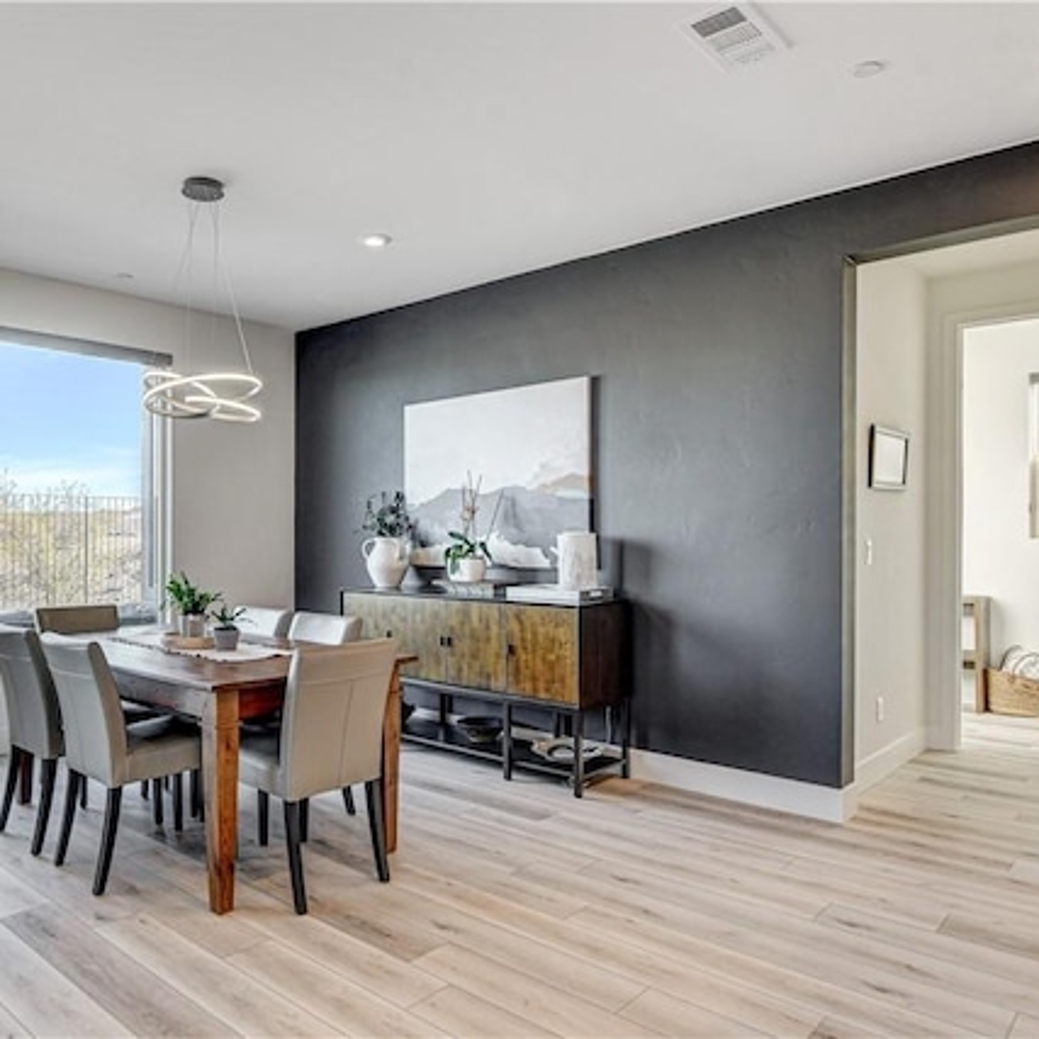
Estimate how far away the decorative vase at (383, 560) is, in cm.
537.9
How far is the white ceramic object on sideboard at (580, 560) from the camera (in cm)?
448.4
